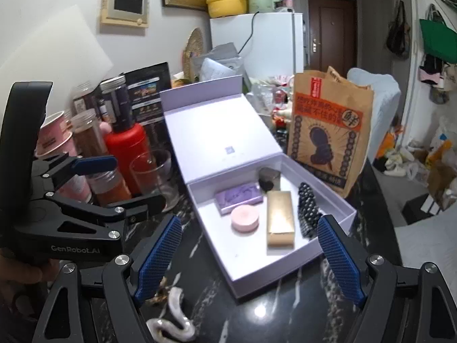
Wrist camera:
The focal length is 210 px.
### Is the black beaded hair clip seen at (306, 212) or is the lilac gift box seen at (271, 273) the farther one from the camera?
the black beaded hair clip

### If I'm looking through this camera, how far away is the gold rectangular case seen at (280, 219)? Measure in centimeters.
32.3 cm

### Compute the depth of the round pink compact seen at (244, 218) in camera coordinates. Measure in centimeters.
35.3 cm

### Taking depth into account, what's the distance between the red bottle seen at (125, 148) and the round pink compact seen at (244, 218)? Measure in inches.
11.3 in

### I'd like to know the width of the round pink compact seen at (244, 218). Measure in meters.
0.049 m

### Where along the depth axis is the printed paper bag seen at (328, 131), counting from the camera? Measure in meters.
0.371 m

